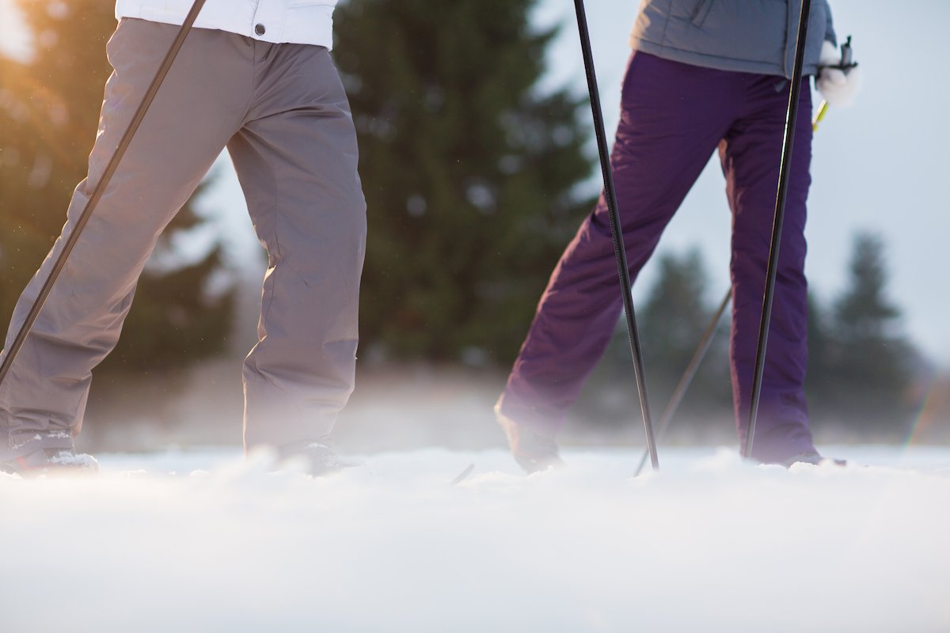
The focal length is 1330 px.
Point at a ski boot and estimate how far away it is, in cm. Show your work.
Pixel: (313, 456)
Edges: (277, 449), (355, 465)
Size in the image = sqrt((355 - 277)^2 + (465 - 449)^2) = 80 px
True size ≈ 15.7 cm
Depth = focal length * true size / size in the image = 1330 * 15.7 / 80 = 261.0 cm
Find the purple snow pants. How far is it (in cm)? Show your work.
Pixel: (647, 206)
Edges: (556, 431), (741, 72)
Size in the image = sqrt((741 - 556)^2 + (431 - 72)^2) = 404 px
True size ≈ 89.4 cm
Depth = focal length * true size / size in the image = 1330 * 89.4 / 404 = 294.3 cm
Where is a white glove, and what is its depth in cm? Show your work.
Pixel: (836, 77)
Edges: (825, 41), (846, 106)
Size in the image = sqrt((846 - 825)^2 + (106 - 41)^2) = 68 px
True size ≈ 15.8 cm
Depth = focal length * true size / size in the image = 1330 * 15.8 / 68 = 309.0 cm
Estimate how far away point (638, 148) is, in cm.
293.6
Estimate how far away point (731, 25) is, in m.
2.85
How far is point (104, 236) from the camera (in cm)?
258.3
